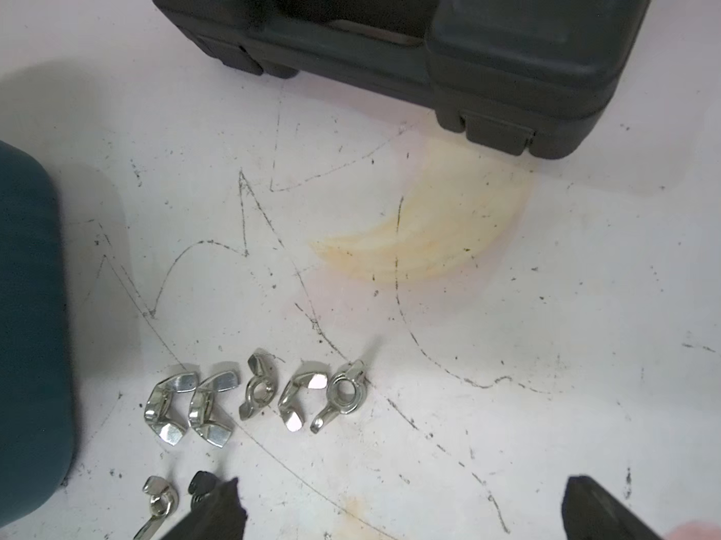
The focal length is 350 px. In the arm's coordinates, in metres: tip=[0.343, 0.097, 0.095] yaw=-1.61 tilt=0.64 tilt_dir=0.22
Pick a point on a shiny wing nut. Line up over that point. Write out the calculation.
Shiny wing nut: pixel (182, 383)
Spot straight below the gripper: (432, 434)
Gap right in the picture ≈ -0.143 m
Gap up in the picture ≈ 0.021 m
Picture right, in the arm's axes = (cos(yaw), sin(yaw)) = (cos(-1.61), sin(-1.61)) = (-0.039, -0.999)
Picture up, in the arm's axes = (-sin(yaw), cos(yaw)) = (0.999, -0.039)
Move = gap right × picture right + gap up × picture up = -0.143 × (-0.039, -0.999) + 0.021 × (0.999, -0.039) = (0.027, 0.142) m
Target = tip + move = (0.343, 0.097) + (0.027, 0.142) = (0.370, 0.239) m
Distance to move = √(0.027² + 0.142²) = 0.145 m
Lined up already (within 0.02 m)? 0.145 ≥ 0.02, so no
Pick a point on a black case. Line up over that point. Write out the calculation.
Black case: pixel (514, 67)
Spot straight below the gripper: (432, 434)
Gap right in the picture ≈ 0.036 m
Gap up in the picture ≈ 0.132 m
Picture right, in the arm's axes = (cos(yaw), sin(yaw)) = (cos(-1.61), sin(-1.61)) = (-0.039, -0.999)
Picture up, in the arm's axes = (-sin(yaw), cos(yaw)) = (0.999, -0.039)
Move = gap right × picture right + gap up × picture up = 0.036 × (-0.039, -0.999) + 0.132 × (0.999, -0.039) = (0.130, -0.041) m
Target = tip + move = (0.343, 0.097) + (0.130, -0.041) = (0.473, 0.056) m
Distance to move = √(0.130² + (-0.041)²) = 0.136 m
Lined up already (within 0.02 m)? 0.136 ≥ 0.02, so no
